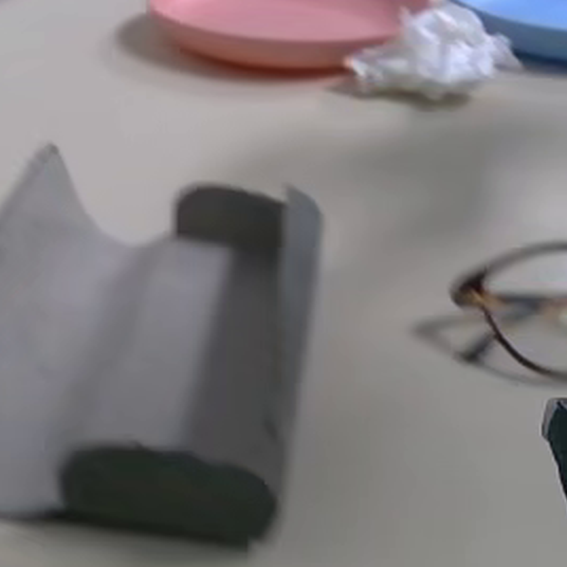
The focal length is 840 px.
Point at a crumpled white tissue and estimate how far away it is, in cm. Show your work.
Pixel: (426, 51)
Endpoints: (358, 90), (488, 32)
Span in pixels = √((488 − 358)² + (90 − 32)²) = 142 px
True span ≈ 8.0 cm
Depth = focal length × true span / span in pixels = 840 × 8.0 / 142 = 47.3 cm
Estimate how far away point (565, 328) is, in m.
0.288
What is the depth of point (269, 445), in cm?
21.3
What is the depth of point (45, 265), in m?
0.300
